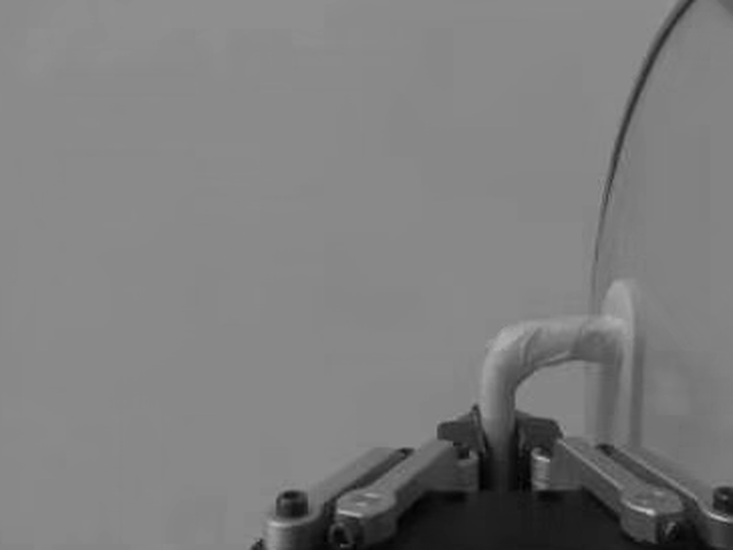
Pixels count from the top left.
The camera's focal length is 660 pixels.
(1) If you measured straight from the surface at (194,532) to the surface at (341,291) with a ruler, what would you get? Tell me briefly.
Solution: That's roughly 26.3 cm.
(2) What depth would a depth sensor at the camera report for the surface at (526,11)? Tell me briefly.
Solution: 54.6 cm or so.
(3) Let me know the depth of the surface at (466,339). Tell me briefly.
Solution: Its depth is about 58.0 cm.
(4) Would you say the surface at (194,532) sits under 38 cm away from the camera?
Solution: No.
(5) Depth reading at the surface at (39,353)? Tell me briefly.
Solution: About 65.1 cm from the camera.
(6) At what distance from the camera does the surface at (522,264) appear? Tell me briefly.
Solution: Its depth is about 56.6 cm.
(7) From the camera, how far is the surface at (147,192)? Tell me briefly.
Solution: That's 62.2 cm.
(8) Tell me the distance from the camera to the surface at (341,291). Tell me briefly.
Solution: Roughly 59.5 cm.
